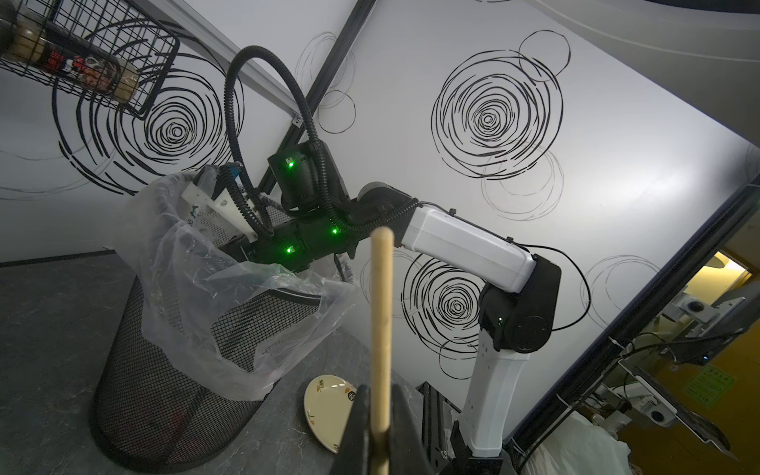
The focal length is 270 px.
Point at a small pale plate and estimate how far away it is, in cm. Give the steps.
Position in the image: (331, 393)
Edges: (316, 437), (335, 376)
Apparent size = √((335 − 316)² + (437 − 376)²) = 64 px
Physical size ≈ 12.0 cm
Distance = focal length × physical size / apparent size = 270 × 12.0 / 64 = 50.6 cm
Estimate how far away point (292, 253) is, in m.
0.308
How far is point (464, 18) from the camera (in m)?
0.698
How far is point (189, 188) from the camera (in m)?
0.283
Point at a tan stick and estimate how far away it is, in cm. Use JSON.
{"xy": [381, 234], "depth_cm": 6.0}
